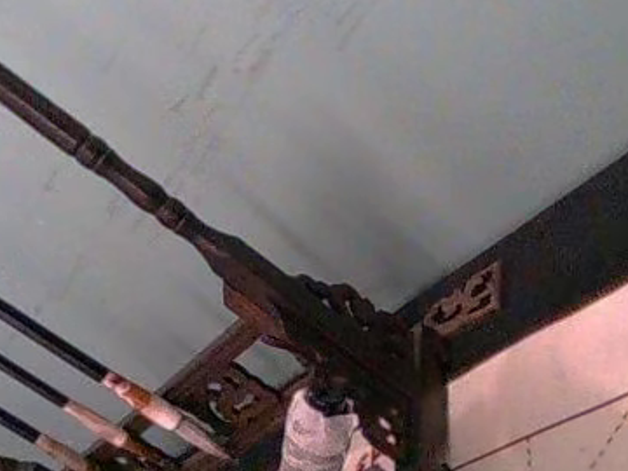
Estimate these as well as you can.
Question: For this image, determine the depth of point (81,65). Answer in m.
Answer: Approximately 0.374 m

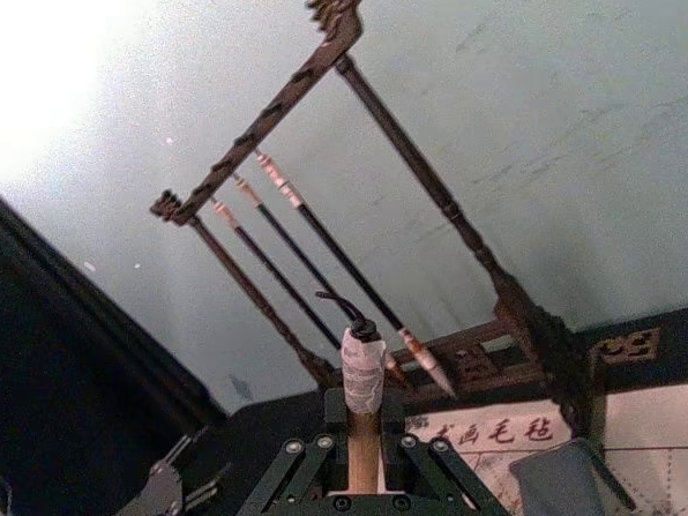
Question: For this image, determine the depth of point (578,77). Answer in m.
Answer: Approximately 0.328 m

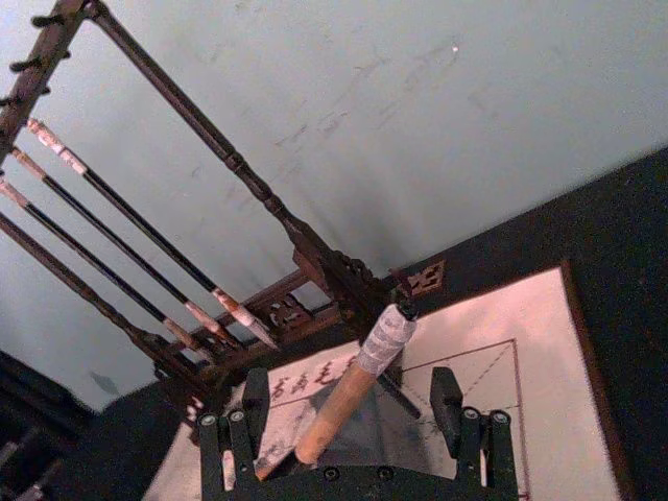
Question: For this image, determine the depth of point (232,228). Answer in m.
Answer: Approximately 0.479 m

